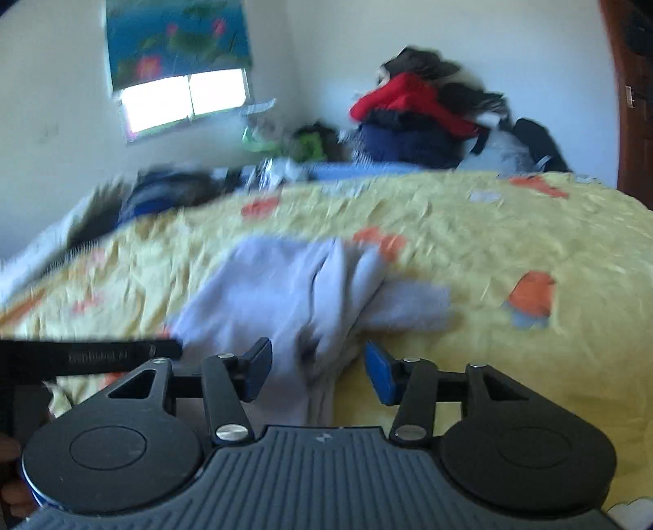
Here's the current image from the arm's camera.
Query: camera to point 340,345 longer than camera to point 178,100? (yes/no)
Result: no
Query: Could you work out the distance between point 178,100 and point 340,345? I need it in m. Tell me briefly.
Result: Looks like 2.45 m.
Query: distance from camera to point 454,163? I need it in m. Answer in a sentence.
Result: It's roughly 1.41 m from the lens.
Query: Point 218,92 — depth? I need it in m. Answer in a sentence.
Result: I'd estimate 2.09 m.
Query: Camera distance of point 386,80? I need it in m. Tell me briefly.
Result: About 1.57 m from the camera.
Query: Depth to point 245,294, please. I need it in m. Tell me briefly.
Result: 0.27 m or so.
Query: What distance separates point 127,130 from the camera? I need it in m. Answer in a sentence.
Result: I'd estimate 1.66 m.
